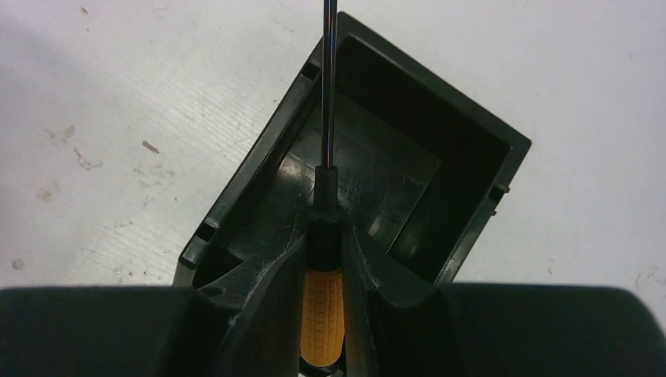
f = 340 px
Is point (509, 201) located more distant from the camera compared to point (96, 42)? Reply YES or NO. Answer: YES.
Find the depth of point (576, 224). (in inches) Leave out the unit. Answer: 10.4
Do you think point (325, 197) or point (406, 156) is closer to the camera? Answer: point (325, 197)
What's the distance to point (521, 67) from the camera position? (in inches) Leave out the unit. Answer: 10.2
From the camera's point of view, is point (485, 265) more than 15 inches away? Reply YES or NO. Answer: NO.
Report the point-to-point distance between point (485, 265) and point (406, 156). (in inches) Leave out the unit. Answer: 4.0
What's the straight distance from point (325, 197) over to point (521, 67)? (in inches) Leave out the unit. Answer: 8.5
